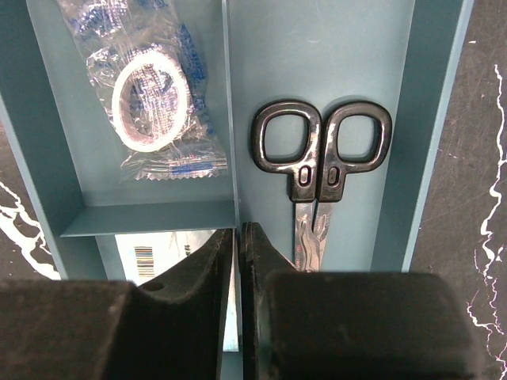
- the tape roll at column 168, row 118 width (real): 3.0 cm
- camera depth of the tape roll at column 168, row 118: 12.5 cm
